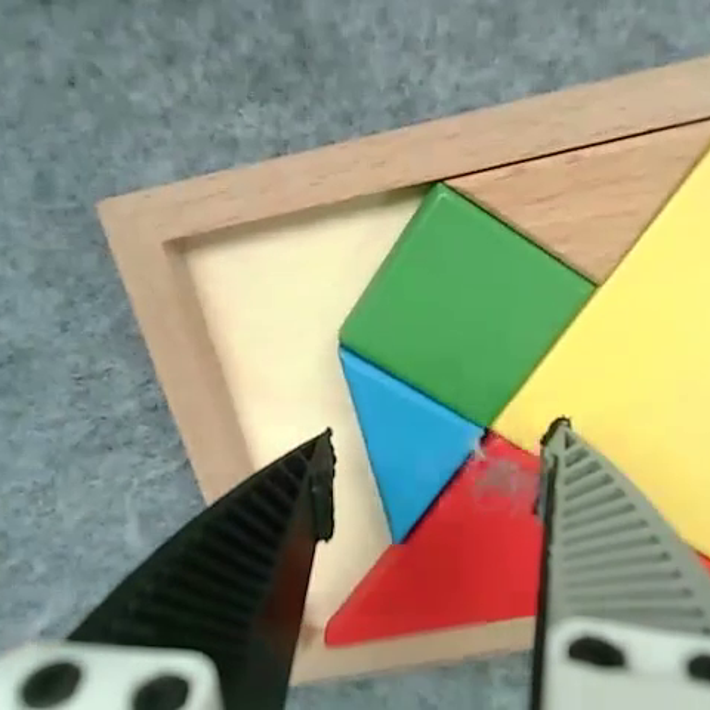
**Question:** If the yellow triangle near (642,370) were pushed sideways until it fit snugly against the green square, which way would it travel in the photo, left or right?
**Answer:** left

**Question:** The yellow triangle is not as close as the green square to which side edge of the photo, left or right?
**Answer:** left

**Question:** To centre the square wooden tray near (244,262), which direction would be counterproductive to pan, left or right?
**Answer:** right

